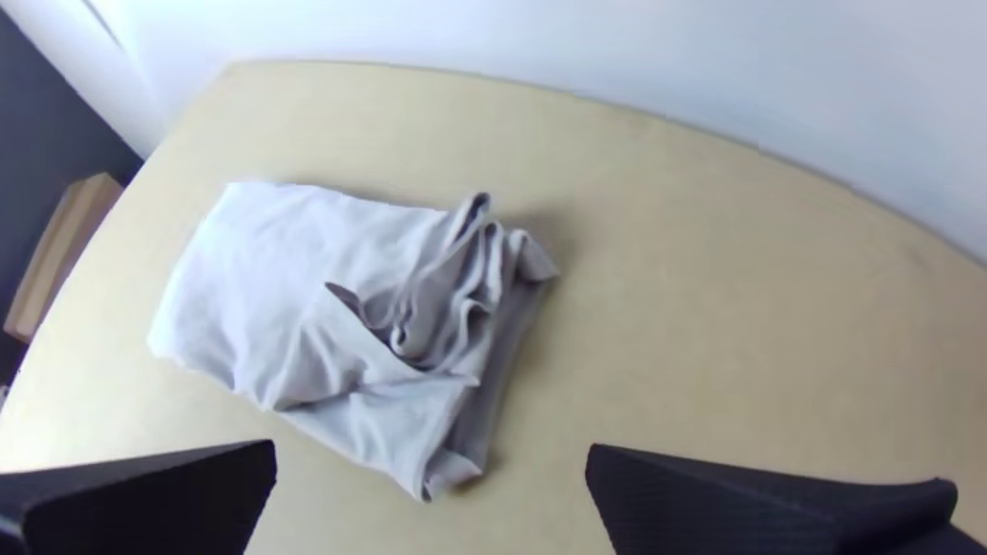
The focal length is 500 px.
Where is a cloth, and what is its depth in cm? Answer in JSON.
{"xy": [350, 302], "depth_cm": 31.8}
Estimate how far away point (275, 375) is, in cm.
36.7
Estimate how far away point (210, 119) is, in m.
0.585
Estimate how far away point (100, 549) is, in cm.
5.0
